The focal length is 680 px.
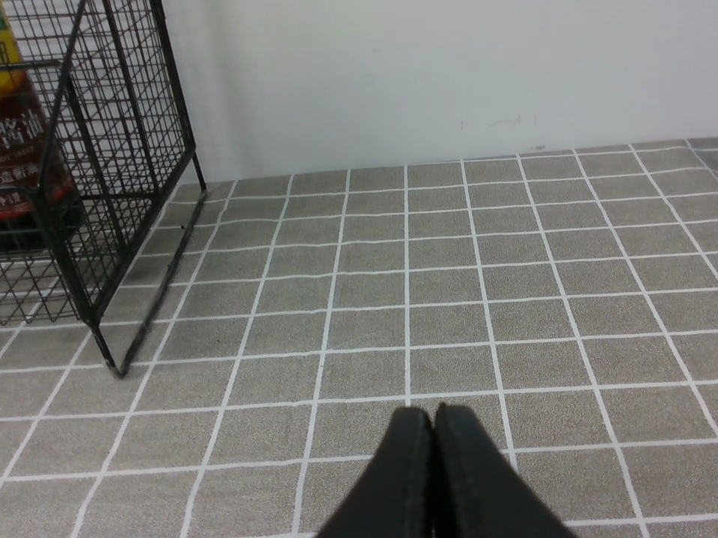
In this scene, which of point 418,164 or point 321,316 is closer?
point 321,316

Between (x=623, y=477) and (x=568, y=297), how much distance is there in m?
0.139

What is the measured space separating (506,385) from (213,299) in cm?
20.6

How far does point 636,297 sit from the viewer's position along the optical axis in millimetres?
406

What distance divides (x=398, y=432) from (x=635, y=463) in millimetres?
244

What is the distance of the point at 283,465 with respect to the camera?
0.331 m

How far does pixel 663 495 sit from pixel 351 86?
15.34 inches

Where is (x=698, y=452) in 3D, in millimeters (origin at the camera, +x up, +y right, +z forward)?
(-85, 157, 304)

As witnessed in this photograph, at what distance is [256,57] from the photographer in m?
0.542

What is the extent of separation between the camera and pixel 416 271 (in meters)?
0.456

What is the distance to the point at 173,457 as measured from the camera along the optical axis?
344mm

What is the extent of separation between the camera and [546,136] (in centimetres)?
57.8

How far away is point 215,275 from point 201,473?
0.178 metres

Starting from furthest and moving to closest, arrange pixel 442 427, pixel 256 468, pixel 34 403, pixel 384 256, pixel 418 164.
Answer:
1. pixel 418 164
2. pixel 384 256
3. pixel 34 403
4. pixel 256 468
5. pixel 442 427

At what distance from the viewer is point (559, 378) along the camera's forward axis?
0.355 metres

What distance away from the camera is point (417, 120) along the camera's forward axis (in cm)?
57.2

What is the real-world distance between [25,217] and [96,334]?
8.8 centimetres

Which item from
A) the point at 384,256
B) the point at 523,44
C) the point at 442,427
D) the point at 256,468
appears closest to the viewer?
the point at 442,427

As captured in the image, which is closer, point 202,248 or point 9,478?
point 9,478

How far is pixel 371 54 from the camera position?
21.24 inches

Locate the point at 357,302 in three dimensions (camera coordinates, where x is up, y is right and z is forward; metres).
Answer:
(-0.022, -0.001, 0.434)

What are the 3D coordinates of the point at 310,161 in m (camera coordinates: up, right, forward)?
(0.093, -0.042, 0.596)

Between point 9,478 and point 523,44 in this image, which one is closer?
point 9,478
